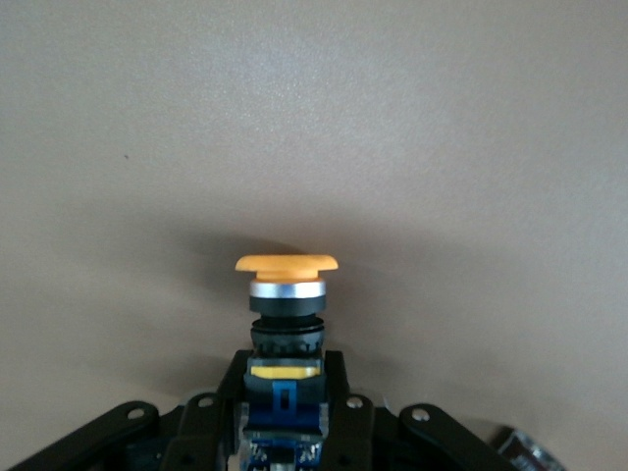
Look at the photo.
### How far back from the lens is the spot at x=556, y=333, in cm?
Approximately 16.9 cm

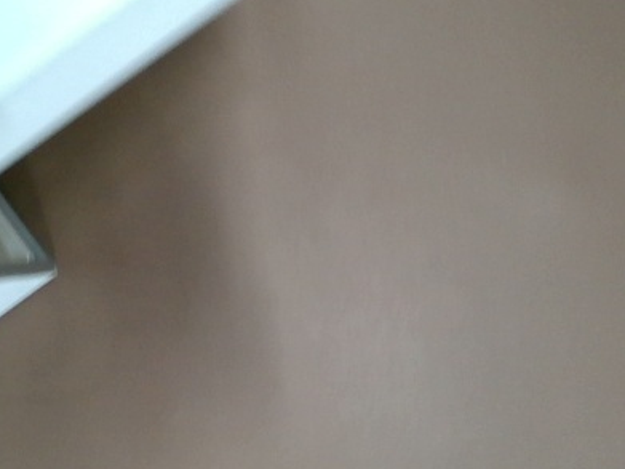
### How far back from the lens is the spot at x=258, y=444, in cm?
Approximately 44.3 cm

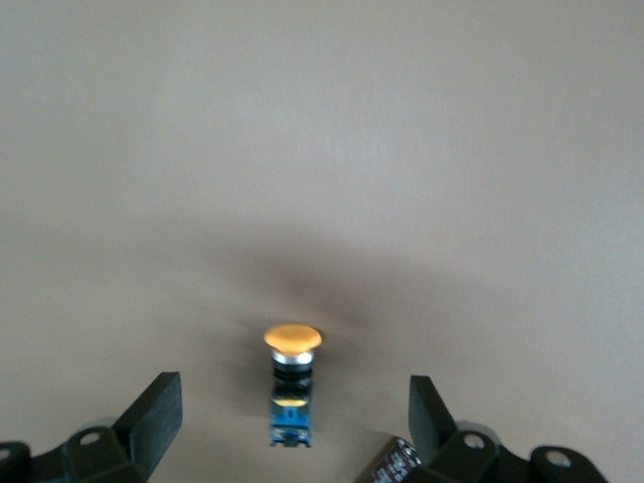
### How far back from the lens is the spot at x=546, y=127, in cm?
Approximately 27.4 cm

